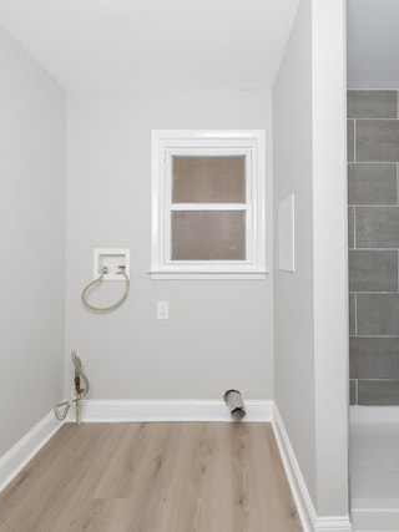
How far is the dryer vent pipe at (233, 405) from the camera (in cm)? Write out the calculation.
Edges: (228, 389), (242, 419)
Physical size ≈ 23.5 cm
Apparent size = √((242 - 228)² + (419 - 389)²) = 33 px
Focal length ≈ 340 px
Depth = focal length × physical size / apparent size = 340 × 23.5 / 33 = 242.1 cm
